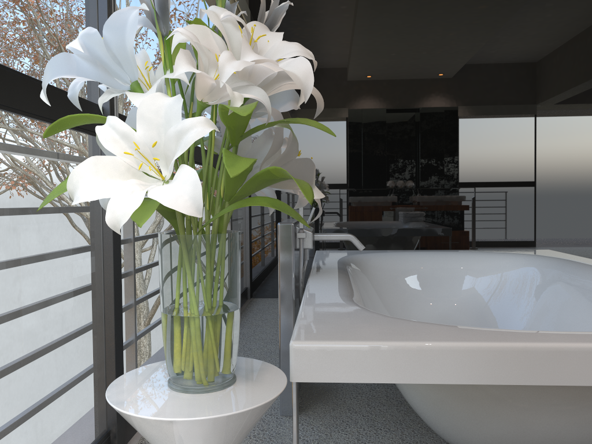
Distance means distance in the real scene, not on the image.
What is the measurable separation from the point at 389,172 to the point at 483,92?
966 mm

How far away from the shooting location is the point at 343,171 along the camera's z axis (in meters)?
4.14

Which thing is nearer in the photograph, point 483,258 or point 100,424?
point 483,258

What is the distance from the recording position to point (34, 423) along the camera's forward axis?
1.83 metres

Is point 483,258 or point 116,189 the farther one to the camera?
point 483,258

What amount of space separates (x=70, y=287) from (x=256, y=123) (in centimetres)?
244

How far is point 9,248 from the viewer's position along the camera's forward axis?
6.43ft

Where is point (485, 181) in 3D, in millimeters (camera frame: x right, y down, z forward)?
(1506, -283, 4065)

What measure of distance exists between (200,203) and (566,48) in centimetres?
420

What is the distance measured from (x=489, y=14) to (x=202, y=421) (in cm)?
413

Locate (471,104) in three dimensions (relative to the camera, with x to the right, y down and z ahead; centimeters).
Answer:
(139, -89, 405)

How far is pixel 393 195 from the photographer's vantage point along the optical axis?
13.5 feet

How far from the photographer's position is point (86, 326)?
3.11 m

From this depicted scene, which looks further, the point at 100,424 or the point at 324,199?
the point at 324,199

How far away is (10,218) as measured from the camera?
6.39 ft

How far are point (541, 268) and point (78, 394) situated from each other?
7.02 ft

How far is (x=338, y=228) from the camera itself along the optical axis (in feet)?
13.6

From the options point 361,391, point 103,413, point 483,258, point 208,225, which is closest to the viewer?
point 208,225

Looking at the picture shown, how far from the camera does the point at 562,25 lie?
3987 mm

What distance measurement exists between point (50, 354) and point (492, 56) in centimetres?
370

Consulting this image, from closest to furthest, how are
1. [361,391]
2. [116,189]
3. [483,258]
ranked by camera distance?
[116,189] → [361,391] → [483,258]

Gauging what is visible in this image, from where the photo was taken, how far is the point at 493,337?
41.9 inches

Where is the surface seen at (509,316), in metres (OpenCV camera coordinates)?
(1.06, 0.49, 2.54)
